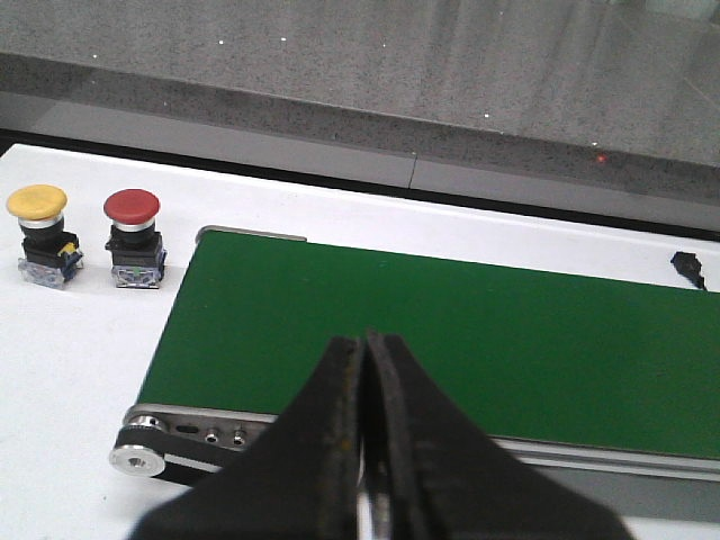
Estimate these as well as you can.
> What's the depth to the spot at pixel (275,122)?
0.553m
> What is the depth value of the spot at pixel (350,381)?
0.096m
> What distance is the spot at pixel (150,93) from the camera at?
0.540m
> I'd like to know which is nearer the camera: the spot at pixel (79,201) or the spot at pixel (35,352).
the spot at pixel (35,352)
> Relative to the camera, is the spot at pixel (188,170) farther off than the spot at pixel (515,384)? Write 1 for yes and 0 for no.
1
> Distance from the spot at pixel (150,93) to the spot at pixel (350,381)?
0.517m
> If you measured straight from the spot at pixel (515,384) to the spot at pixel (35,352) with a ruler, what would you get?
0.325m
